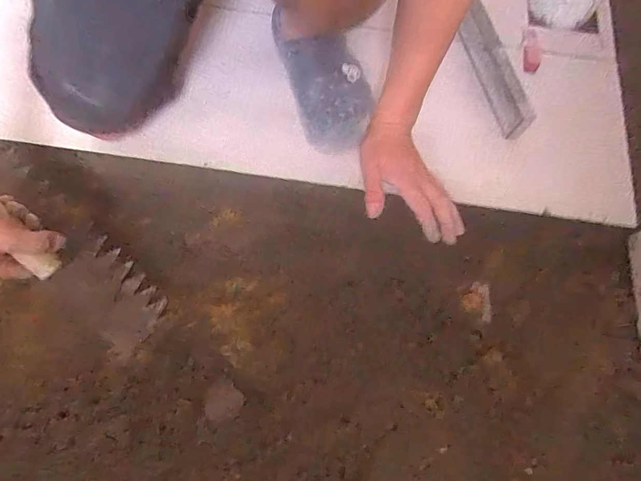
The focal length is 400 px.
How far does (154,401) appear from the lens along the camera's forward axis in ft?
1.751

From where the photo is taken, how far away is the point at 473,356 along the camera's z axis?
550mm

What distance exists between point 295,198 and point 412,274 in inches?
8.21

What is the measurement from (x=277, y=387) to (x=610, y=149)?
1.973 feet

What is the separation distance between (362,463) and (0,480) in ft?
1.448

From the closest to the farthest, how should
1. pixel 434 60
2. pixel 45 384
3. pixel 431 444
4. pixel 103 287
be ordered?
pixel 431 444, pixel 434 60, pixel 45 384, pixel 103 287

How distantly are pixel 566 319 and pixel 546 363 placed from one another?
7.3cm

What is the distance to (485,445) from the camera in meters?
0.459

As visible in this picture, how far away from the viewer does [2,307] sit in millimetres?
591

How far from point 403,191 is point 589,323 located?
13.47 inches

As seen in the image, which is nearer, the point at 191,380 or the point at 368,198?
the point at 368,198

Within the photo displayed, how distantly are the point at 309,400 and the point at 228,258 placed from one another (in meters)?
0.238

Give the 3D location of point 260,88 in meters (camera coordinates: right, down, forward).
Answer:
(-0.092, -0.234, 0.620)

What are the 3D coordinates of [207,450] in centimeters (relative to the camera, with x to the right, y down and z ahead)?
(-14.2, 26.3, 50.6)

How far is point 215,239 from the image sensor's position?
622 millimetres

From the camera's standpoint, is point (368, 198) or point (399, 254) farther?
point (399, 254)

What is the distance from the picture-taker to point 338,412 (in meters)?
0.525

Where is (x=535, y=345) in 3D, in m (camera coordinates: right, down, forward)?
(0.312, 0.153, 0.583)

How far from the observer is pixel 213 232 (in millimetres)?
622

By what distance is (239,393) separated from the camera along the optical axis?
553 mm

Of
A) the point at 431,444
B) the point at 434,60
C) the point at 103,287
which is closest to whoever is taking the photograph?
the point at 431,444

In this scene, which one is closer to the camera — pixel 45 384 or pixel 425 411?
pixel 425 411

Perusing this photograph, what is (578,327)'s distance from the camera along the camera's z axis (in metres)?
0.582
